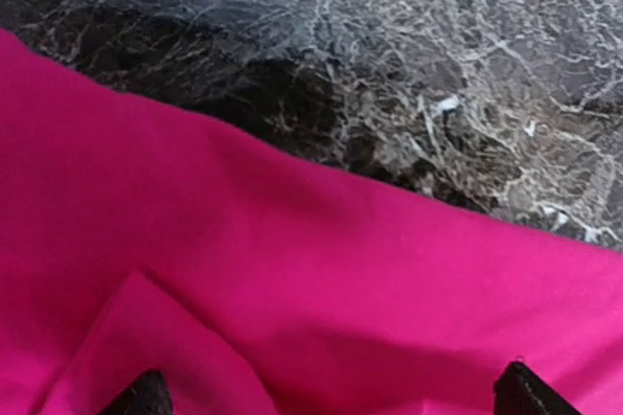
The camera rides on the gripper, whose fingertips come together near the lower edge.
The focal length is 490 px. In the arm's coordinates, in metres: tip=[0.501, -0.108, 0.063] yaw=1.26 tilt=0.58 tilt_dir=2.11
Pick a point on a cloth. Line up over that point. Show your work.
Cloth: at (85, 235)
Going straight down, the gripper lands at: (285, 340)
Gap right in the picture ≈ -0.049 m
Gap up in the picture ≈ 0.034 m
Picture right, in the arm's axes = (cos(yaw), sin(yaw)) = (cos(1.26), sin(1.26)) = (0.306, 0.952)
Picture up, in the arm's axes = (-sin(yaw), cos(yaw)) = (-0.952, 0.306)
Move = gap right × picture right + gap up × picture up = -0.049 × (0.306, 0.952) + 0.034 × (-0.952, 0.306) = (-0.047, -0.036) m
Goal = tip + move = (0.501, -0.108) + (-0.047, -0.036) = (0.454, -0.144) m
Length of the move = √((-0.047)² + (-0.036)²) = 0.059 m
Already lined up (within 0.02 m)? 0.059 ≥ 0.02, so no
